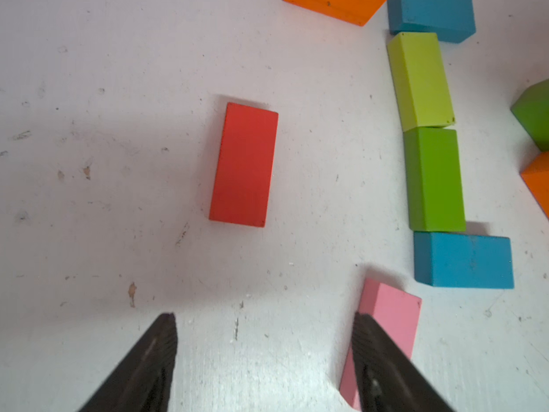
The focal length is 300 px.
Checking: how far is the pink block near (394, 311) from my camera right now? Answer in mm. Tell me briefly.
Close to 163 millimetres.
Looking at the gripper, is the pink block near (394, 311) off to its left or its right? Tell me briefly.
I'm going with right.
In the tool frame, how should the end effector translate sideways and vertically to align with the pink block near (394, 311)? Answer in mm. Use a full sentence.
The gripper should go 73 millimetres to the right and 53 millimetres down.
